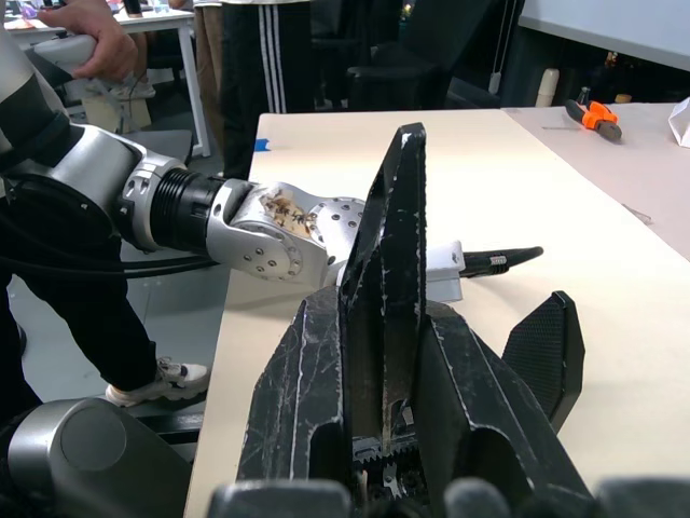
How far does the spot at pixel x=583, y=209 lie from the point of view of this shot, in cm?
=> 42.5 centimeters
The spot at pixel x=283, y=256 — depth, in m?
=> 0.262 meters
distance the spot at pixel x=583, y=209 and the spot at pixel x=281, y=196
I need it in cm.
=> 32.3 centimeters
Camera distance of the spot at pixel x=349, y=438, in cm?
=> 5.9 centimeters
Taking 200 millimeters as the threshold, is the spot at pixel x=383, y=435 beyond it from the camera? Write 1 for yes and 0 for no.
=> 0
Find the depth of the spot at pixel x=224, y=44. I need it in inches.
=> 41.8 inches
